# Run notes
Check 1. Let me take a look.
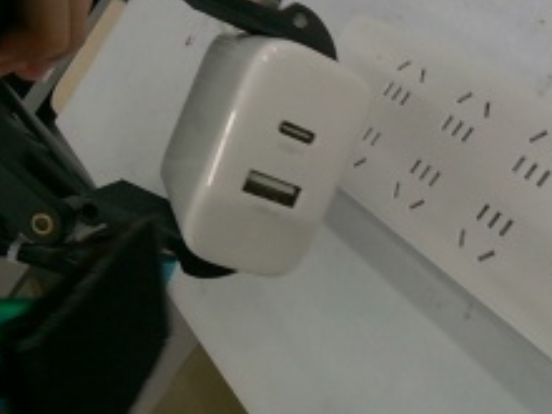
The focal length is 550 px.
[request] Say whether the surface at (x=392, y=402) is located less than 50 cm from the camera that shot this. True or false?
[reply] true
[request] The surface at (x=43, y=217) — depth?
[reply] around 13.4 cm
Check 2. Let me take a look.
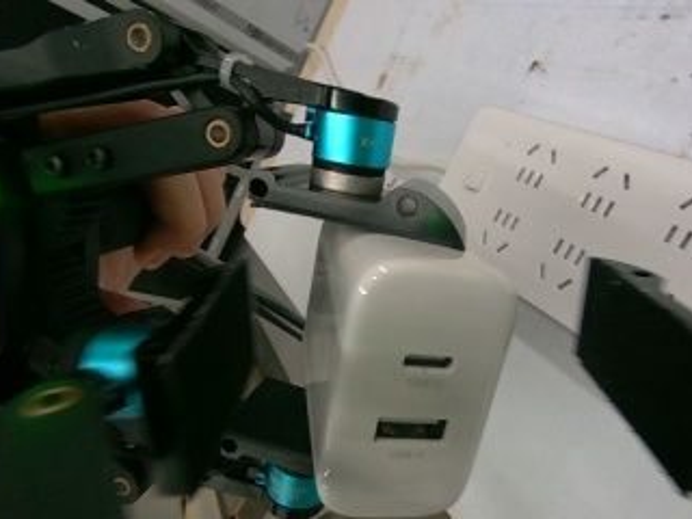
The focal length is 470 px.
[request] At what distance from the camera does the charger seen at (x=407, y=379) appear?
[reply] around 6.1 cm
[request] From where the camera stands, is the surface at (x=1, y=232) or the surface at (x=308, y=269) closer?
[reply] the surface at (x=1, y=232)
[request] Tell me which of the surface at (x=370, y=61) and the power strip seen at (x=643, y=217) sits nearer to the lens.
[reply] the power strip seen at (x=643, y=217)
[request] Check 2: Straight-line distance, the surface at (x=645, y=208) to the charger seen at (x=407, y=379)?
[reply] around 18.4 cm
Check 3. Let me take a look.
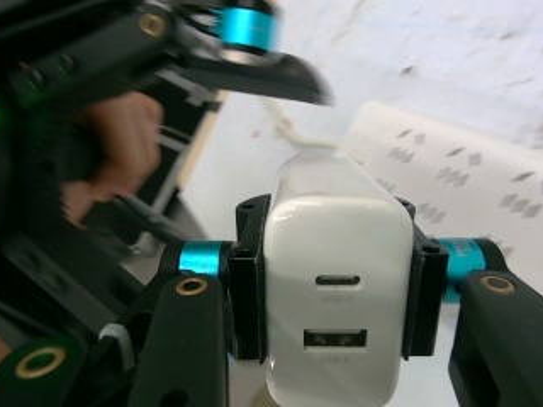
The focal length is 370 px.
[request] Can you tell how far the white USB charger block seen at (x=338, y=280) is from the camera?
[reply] around 7.7 cm
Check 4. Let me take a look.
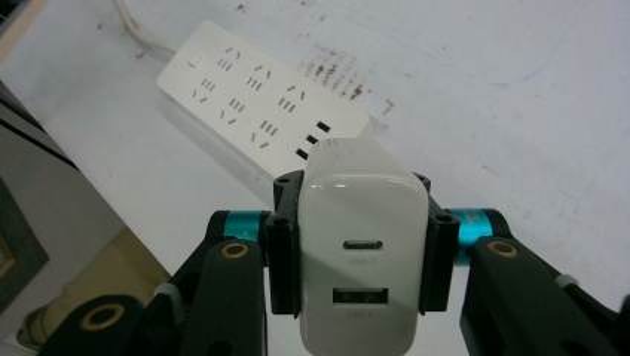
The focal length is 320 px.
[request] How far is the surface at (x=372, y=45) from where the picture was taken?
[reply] around 30.2 cm
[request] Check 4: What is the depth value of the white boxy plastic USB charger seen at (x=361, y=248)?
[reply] around 7.7 cm
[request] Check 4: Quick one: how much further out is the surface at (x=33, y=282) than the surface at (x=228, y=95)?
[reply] around 94.5 cm
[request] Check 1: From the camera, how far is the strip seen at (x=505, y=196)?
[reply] around 22.0 cm
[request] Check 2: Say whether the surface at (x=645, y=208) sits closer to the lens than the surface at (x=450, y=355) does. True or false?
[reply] false
